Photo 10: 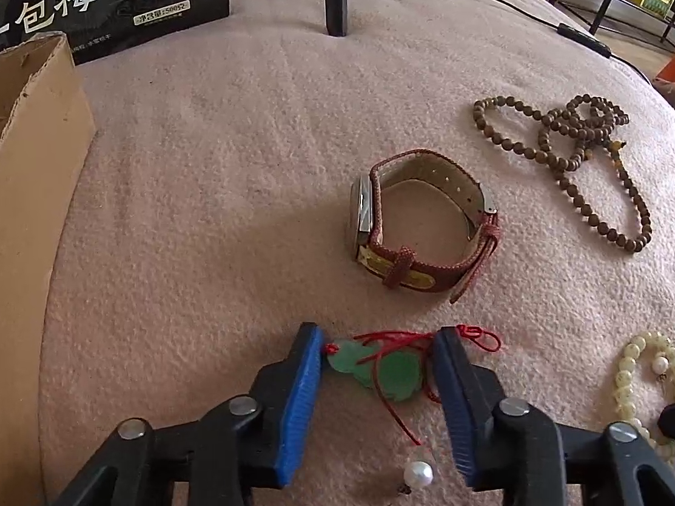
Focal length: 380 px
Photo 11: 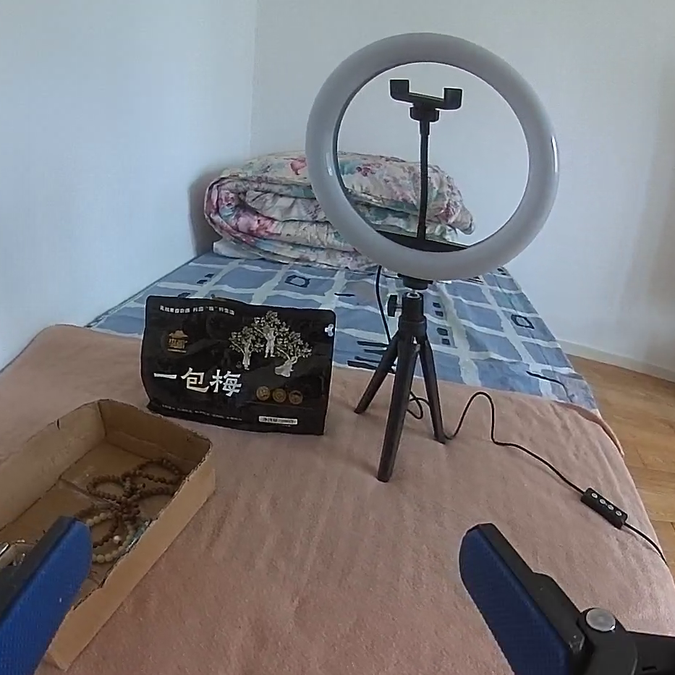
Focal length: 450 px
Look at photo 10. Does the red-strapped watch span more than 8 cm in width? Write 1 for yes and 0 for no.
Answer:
0
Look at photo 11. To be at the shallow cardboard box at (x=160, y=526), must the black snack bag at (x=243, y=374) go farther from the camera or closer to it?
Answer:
closer
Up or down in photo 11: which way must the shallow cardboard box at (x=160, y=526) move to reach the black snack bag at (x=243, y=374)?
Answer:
up
